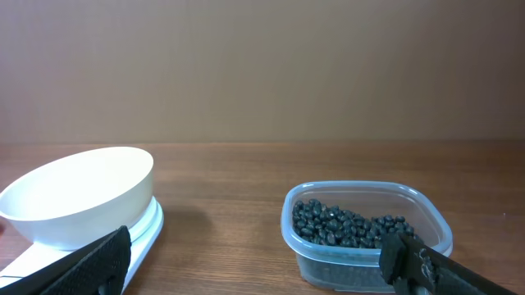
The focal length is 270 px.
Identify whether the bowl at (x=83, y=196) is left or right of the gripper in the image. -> Left.
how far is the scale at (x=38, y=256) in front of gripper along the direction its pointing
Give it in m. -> Approximately 0.159 metres.
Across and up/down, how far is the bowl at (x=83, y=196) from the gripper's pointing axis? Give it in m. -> 0.248 metres left, 0.144 metres down.
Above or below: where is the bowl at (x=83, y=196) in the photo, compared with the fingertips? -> Above.
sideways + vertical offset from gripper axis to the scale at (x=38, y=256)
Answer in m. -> 0.267 metres left, 0.181 metres down.
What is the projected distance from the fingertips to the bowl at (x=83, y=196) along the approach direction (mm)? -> Approximately 232 millimetres.
